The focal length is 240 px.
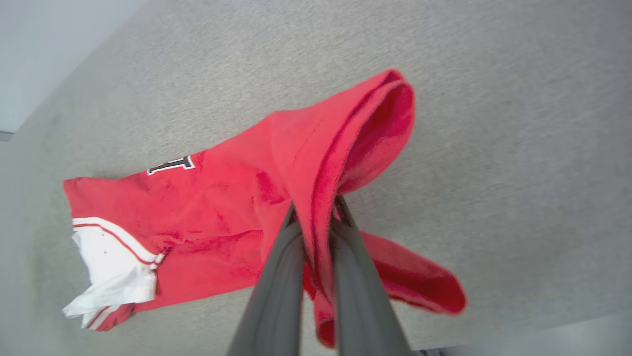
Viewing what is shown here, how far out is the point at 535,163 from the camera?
0.16 m

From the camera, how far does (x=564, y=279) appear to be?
153 mm

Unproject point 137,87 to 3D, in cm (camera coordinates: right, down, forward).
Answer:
(-23.0, -11.4, 30.7)

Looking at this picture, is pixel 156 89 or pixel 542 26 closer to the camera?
pixel 542 26

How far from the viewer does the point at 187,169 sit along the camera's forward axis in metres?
0.25

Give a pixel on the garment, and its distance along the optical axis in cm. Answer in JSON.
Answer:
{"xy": [207, 213], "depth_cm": 23.6}

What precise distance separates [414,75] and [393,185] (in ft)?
0.29

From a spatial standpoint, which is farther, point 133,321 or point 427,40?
point 133,321

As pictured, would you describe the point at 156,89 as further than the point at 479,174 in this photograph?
Yes

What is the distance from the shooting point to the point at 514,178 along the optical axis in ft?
0.54

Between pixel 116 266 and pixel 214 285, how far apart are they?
133 mm

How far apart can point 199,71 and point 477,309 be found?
339 millimetres

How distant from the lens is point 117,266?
27.5 centimetres

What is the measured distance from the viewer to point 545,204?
0.16m

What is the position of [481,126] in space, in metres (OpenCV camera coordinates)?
(0.120, -0.035, 0.172)

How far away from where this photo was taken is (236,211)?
8.89 inches

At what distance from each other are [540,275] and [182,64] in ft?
1.27

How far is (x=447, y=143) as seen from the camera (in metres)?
0.18
